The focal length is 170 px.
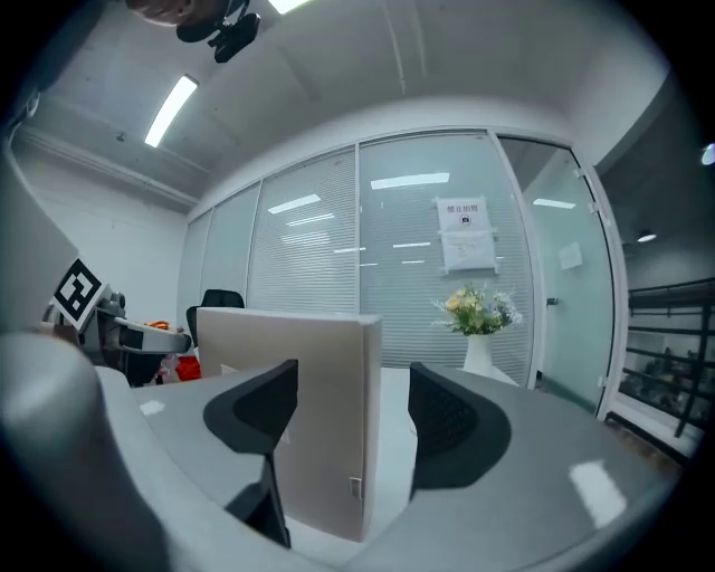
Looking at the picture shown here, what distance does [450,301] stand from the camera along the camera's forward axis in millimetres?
404

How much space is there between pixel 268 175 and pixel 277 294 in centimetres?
124.7

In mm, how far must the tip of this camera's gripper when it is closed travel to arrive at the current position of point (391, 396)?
529

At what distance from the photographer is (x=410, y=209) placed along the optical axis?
0.984 metres

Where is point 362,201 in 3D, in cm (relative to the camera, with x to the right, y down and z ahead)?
(5.2, -55.3, 110.0)

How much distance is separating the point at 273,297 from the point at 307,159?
1260mm

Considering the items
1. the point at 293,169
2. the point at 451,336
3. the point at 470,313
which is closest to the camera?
the point at 470,313

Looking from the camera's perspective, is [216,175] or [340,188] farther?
[216,175]

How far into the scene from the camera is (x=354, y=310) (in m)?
1.043

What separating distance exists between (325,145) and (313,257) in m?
1.062

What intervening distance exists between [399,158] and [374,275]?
87.7 cm

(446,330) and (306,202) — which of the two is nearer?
(446,330)

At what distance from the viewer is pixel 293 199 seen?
132.2cm

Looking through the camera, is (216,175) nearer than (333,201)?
No

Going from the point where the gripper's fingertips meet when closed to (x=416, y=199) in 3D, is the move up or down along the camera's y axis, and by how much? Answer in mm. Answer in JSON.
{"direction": "up", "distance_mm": 576}

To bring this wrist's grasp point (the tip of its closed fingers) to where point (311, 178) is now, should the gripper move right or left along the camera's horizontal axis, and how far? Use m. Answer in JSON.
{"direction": "left", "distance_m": 0.366}

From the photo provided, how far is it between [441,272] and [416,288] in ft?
0.574

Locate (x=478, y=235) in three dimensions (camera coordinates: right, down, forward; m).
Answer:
(0.710, -0.268, 0.826)

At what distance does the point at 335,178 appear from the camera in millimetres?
1201

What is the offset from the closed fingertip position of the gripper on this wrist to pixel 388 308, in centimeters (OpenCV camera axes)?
(20.2, 10.7, 86.8)

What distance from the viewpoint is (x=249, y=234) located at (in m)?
1.466

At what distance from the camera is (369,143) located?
113.4 cm

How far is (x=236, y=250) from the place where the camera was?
4.985 ft

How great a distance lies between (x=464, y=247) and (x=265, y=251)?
148.9 cm

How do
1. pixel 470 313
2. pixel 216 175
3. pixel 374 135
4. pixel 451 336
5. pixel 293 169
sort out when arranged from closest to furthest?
1. pixel 470 313
2. pixel 451 336
3. pixel 374 135
4. pixel 293 169
5. pixel 216 175

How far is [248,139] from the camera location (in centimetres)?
178.1

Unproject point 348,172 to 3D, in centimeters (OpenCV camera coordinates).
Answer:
(-5.3, -84.1, 116.9)
